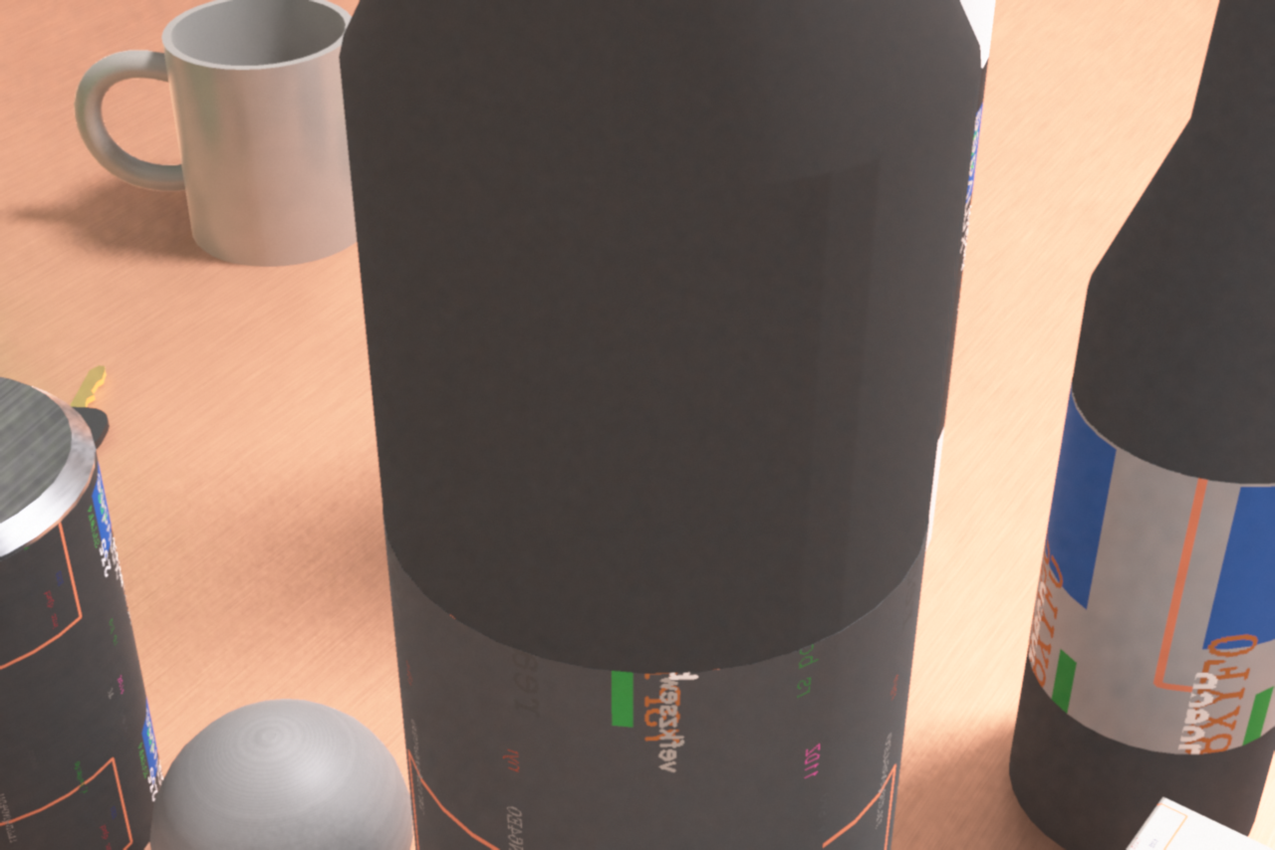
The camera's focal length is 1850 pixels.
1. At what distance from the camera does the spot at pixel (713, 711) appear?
10.6 inches
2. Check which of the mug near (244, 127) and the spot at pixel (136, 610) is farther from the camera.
The mug near (244, 127)
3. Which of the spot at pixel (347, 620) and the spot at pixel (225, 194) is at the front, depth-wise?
The spot at pixel (347, 620)
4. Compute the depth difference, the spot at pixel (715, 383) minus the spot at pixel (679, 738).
-1.4 inches
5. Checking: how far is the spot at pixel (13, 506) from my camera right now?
14.6 inches
